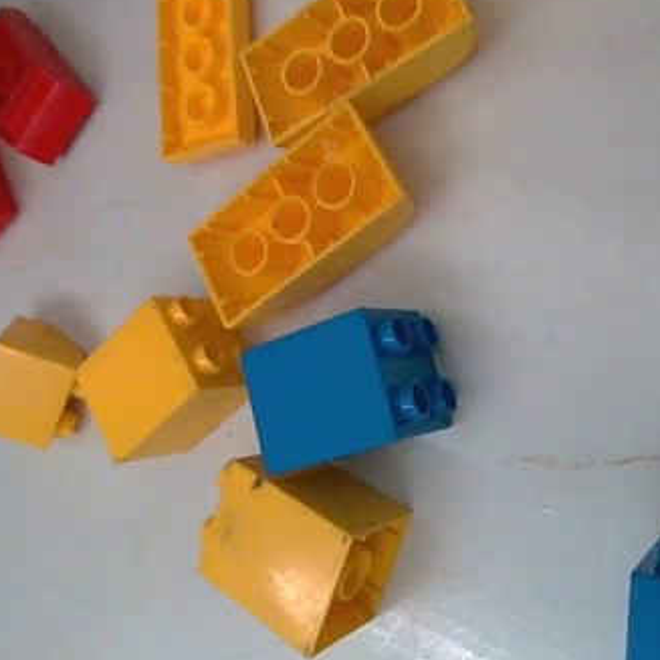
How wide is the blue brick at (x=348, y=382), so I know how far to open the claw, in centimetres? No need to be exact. My estimate is 3 cm.
